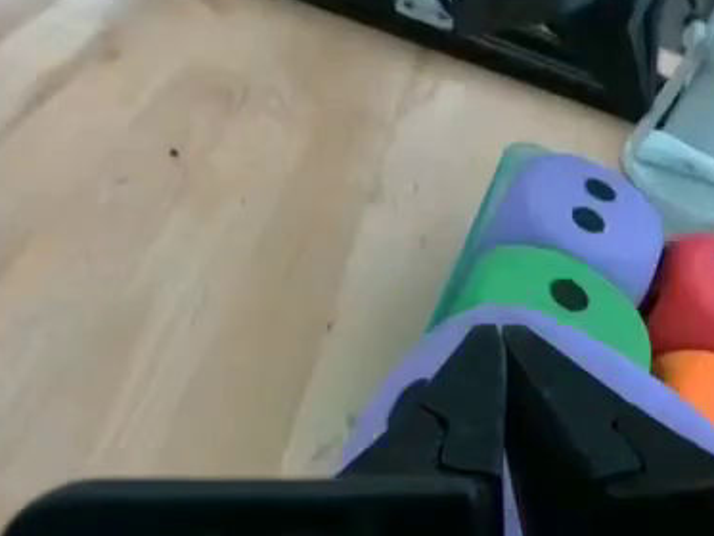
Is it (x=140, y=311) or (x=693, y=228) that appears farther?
(x=693, y=228)

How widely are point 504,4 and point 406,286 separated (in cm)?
15.2

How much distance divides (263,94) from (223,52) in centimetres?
5.0

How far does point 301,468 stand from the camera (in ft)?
0.854

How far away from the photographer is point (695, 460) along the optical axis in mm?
58

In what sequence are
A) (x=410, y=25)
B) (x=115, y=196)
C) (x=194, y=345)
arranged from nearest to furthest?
(x=194, y=345), (x=115, y=196), (x=410, y=25)

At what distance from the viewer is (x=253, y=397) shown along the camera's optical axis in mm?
276

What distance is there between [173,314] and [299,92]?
194 millimetres

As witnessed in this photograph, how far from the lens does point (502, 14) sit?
241 mm

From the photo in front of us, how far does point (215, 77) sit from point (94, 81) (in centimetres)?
7.0

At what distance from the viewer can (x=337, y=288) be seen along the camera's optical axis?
0.323 m

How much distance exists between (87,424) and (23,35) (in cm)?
26.3

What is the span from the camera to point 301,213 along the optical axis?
0.353 meters

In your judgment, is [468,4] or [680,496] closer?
[680,496]

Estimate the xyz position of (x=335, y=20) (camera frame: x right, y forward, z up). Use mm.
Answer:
(-16, 497, 197)

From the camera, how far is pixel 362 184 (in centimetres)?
37.9

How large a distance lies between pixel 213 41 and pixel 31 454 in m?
0.298

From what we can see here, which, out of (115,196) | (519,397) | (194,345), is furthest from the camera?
(115,196)

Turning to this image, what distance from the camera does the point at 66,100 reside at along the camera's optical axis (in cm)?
36.9

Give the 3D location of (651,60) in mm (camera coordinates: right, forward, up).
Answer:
(148, 295, 105)

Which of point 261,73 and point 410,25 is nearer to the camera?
point 261,73

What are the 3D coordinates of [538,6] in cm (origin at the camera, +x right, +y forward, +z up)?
(7.0, 23.1, 10.1)

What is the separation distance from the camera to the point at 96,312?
0.944 ft
